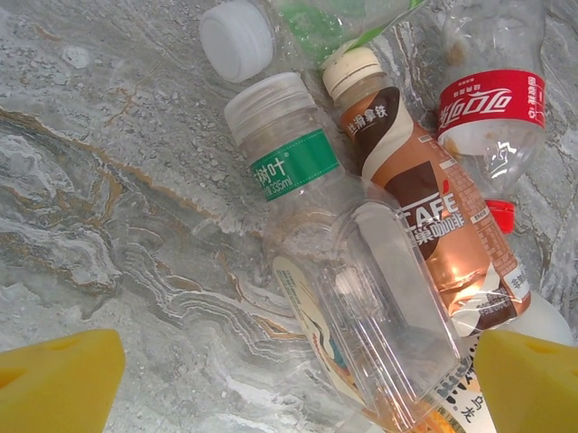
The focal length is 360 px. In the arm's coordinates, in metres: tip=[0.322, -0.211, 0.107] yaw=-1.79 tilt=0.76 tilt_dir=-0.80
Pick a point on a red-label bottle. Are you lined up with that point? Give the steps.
Red-label bottle: pixel (492, 104)
Going straight down, the gripper lands at: (213, 316)
Error right in the picture ≈ 0.145 m
Error up in the picture ≈ 0.118 m
Picture right, in the arm's axes = (cos(yaw), sin(yaw)) = (cos(-1.79), sin(-1.79)) = (-0.217, -0.976)
Picture up, in the arm's axes = (-sin(yaw), cos(yaw)) = (0.976, -0.217)
Move = error right * picture right + error up * picture up = 0.145 * (-0.217, -0.976) + 0.118 * (0.976, -0.217) = (0.084, -0.167) m
Goal = tip + move = (0.322, -0.211) + (0.084, -0.167) = (0.406, -0.378) m
Length of the move = sqrt(0.084^2 + (-0.167)^2) = 0.187 m
Lined up (within 0.02 m)? 0.187 >= 0.02, so no
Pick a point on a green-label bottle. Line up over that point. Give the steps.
Green-label bottle: pixel (284, 162)
Going straight down, the gripper lands at: (213, 316)
Error right in the picture ≈ 0.017 m
Error up in the picture ≈ 0.066 m
Picture right, in the arm's axes = (cos(yaw), sin(yaw)) = (cos(-1.79), sin(-1.79)) = (-0.217, -0.976)
Picture up, in the arm's axes = (-sin(yaw), cos(yaw)) = (0.976, -0.217)
Move = error right * picture right + error up * picture up = 0.017 * (-0.217, -0.976) + 0.066 * (0.976, -0.217) = (0.061, -0.031) m
Goal = tip + move = (0.322, -0.211) + (0.061, -0.031) = (0.383, -0.242) m
Length of the move = sqrt(0.061^2 + (-0.031)^2) = 0.068 m
Already lined up (within 0.02 m)? 0.068 >= 0.02, so no
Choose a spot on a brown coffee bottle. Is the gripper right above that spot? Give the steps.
Brown coffee bottle: pixel (424, 198)
Going straight down, the gripper lands at: (213, 316)
Error right in the picture ≈ 0.090 m
Error up in the picture ≈ 0.057 m
Picture right, in the arm's axes = (cos(yaw), sin(yaw)) = (cos(-1.79), sin(-1.79)) = (-0.217, -0.976)
Picture up, in the arm's axes = (-sin(yaw), cos(yaw)) = (0.976, -0.217)
Move = error right * picture right + error up * picture up = 0.090 * (-0.217, -0.976) + 0.057 * (0.976, -0.217) = (0.036, -0.100) m
Goal = tip + move = (0.322, -0.211) + (0.036, -0.100) = (0.358, -0.311) m
Length of the move = sqrt(0.036^2 + (-0.100)^2) = 0.106 m
Lined up (within 0.02 m)? 0.106 >= 0.02, so no
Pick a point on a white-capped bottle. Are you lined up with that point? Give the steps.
White-capped bottle: pixel (237, 38)
Going straight down, the gripper lands at: (213, 316)
Error right in the picture ≈ -0.006 m (measured in the arm's xy plane; from this camera angle, the point appears right of the landing spot)
Error up in the picture ≈ 0.119 m
Picture right, in the arm's axes = (cos(yaw), sin(yaw)) = (cos(-1.79), sin(-1.79)) = (-0.217, -0.976)
Picture up, in the arm's axes = (-sin(yaw), cos(yaw)) = (0.976, -0.217)
Move = error right * picture right + error up * picture up = -0.006 * (-0.217, -0.976) + 0.119 * (0.976, -0.217) = (0.117, -0.020) m
Goal = tip + move = (0.322, -0.211) + (0.117, -0.020) = (0.439, -0.231) m
Length of the move = sqrt(0.117^2 + (-0.020)^2) = 0.119 m
Lined up (within 0.02 m)? 0.119 >= 0.02, so no
